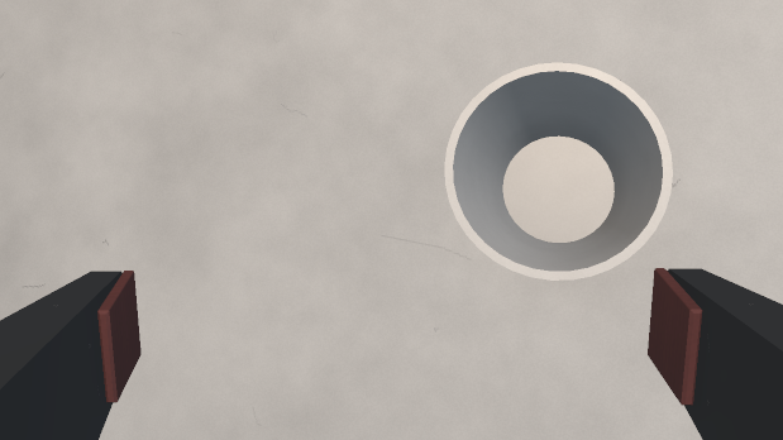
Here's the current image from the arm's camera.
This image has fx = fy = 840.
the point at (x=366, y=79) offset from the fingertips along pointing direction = 24.8 centimetres
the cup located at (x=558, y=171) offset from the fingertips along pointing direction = 20.7 centimetres
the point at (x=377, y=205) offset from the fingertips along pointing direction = 22.4 centimetres
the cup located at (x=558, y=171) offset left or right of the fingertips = 8.2 centimetres right
